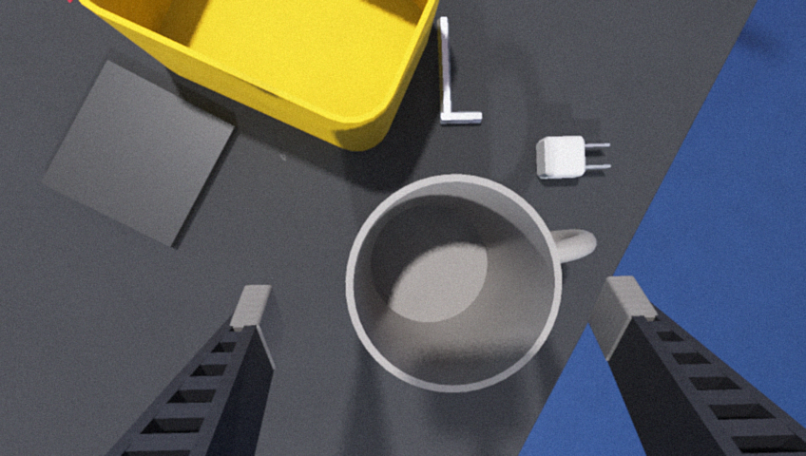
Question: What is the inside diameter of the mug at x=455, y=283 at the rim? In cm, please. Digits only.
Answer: 8

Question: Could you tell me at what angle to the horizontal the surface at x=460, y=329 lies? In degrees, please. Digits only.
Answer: 82

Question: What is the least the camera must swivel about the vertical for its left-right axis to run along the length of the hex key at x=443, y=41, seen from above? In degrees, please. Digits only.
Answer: 88

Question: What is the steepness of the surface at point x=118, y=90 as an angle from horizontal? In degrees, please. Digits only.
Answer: 0

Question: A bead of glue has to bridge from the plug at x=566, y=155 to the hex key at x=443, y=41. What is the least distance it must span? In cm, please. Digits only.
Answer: 4

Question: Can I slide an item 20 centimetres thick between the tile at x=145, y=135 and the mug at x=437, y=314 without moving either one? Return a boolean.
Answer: false

